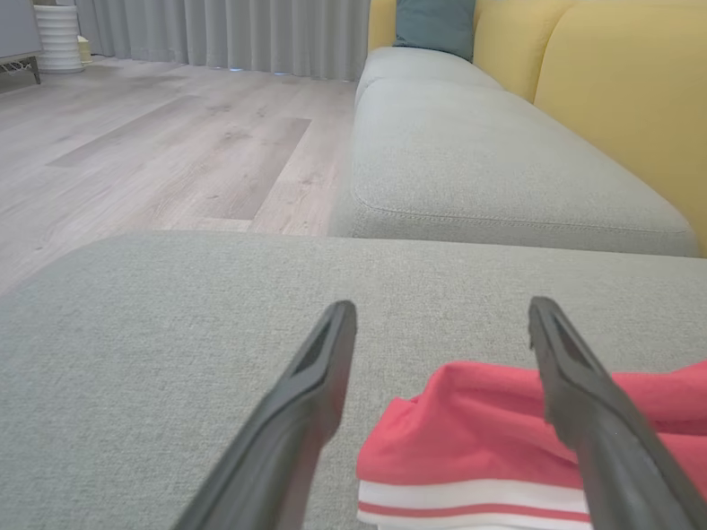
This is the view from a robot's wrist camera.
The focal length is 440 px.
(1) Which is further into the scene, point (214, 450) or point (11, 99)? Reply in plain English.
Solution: When point (214, 450) and point (11, 99) are compared by camera distance, the farther is point (11, 99).
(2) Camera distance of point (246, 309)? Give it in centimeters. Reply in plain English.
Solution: From the lens, point (246, 309) is about 32 cm away.
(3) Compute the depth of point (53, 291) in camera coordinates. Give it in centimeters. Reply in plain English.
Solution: The distance between the lens and point (53, 291) is 36 cm.
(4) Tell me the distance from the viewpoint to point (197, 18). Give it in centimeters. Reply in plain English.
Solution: From where the picture was taken, point (197, 18) is about 344 cm away.
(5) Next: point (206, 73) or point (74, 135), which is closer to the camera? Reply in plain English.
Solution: Comparing point (206, 73) and point (74, 135), the smaller distance from the camera belongs to point (74, 135).
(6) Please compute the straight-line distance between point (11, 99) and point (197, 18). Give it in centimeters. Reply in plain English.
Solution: The distance from point (11, 99) to point (197, 18) is 160 cm.
